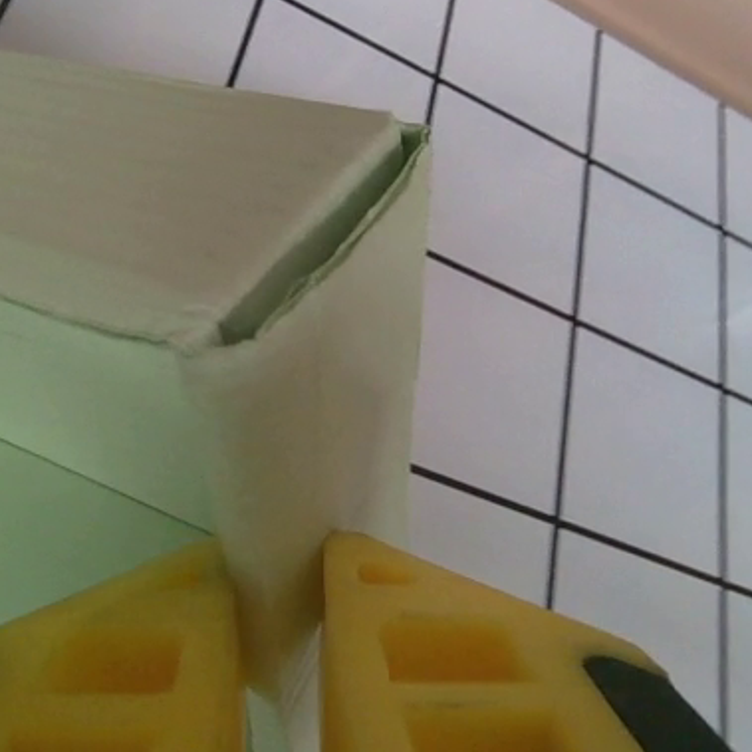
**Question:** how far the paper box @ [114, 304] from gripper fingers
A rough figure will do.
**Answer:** The paper box @ [114, 304] lies roughly 44 mm from the fingertips.

